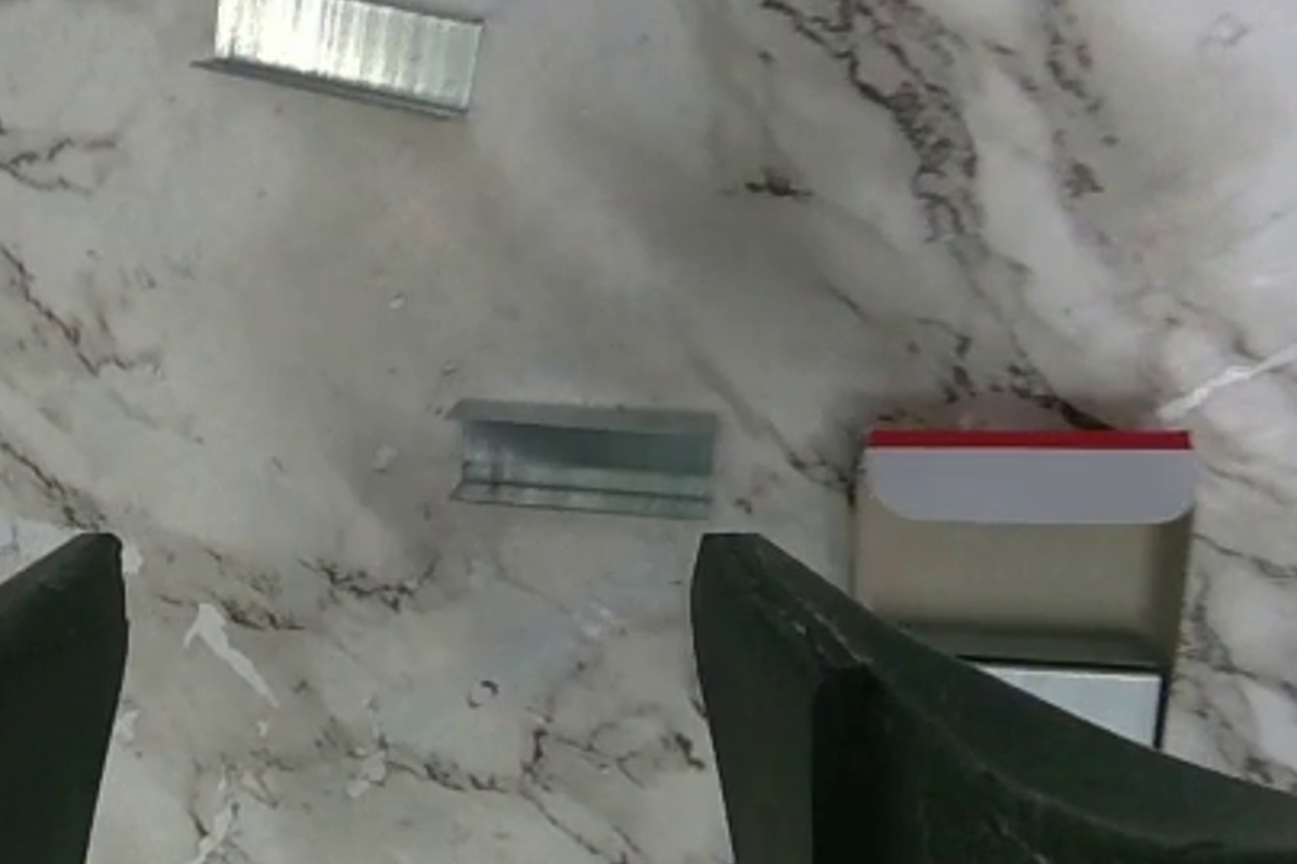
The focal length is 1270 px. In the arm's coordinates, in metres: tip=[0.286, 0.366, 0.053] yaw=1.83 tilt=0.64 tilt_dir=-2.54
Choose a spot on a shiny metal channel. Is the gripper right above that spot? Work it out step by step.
Shiny metal channel: at (303, 36)
Where the gripper would land: (475, 457)
Error right in the picture ≈ -0.023 m
Error up in the picture ≈ 0.058 m
Picture right, in the arm's axes = (cos(yaw), sin(yaw)) = (cos(1.83), sin(1.83)) = (-0.256, 0.967)
Picture up, in the arm's axes = (-sin(yaw), cos(yaw)) = (-0.967, -0.256)
Move = error right · picture right + error up · picture up = -0.023 · (-0.256, 0.967) + 0.058 · (-0.967, -0.256) = (-0.050, -0.037) m
New position = tip + move = (0.286, 0.366) + (-0.050, -0.037) = (0.236, 0.329) m
Distance to move = √((-0.050)² + (-0.037)²) = 0.062 m
Lined up (within 0.02 m)? 0.062 ≥ 0.02, so no
